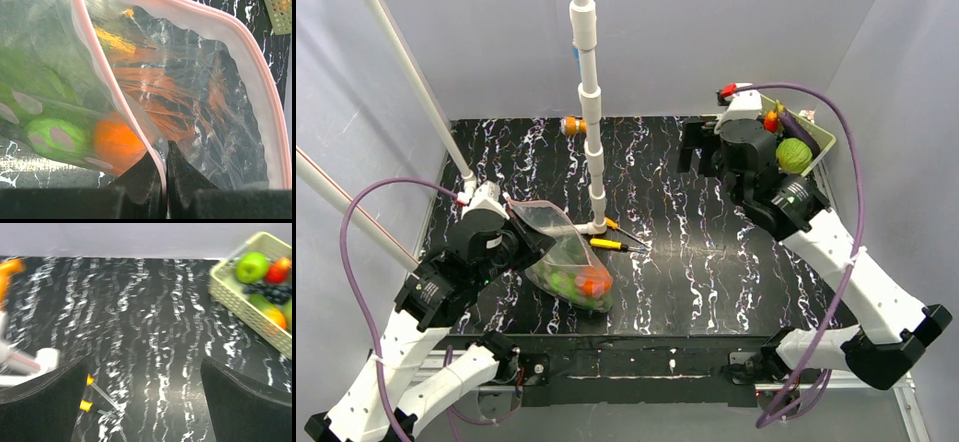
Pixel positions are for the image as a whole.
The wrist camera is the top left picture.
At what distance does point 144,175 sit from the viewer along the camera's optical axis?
0.093m

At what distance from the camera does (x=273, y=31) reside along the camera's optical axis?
2.289ft

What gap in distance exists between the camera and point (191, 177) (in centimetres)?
8.9

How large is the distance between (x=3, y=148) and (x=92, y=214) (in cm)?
35.5

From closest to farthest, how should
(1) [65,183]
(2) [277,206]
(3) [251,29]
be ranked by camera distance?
1. (2) [277,206]
2. (1) [65,183]
3. (3) [251,29]

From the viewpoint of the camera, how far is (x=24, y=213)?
0.107ft

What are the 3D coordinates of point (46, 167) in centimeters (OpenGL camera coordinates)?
(-13.9, -8.2, -36.9)

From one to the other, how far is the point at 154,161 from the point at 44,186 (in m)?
0.312

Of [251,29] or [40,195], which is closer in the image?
[40,195]

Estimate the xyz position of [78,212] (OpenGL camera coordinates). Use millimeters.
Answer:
(-8, -13, -32)

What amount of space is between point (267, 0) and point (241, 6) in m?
0.109

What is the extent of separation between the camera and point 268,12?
0.679 m

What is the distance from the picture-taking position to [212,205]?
31 mm

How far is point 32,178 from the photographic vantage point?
359mm

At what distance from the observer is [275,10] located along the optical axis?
66.1cm

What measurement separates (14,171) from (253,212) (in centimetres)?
37.2

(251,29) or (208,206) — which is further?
(251,29)
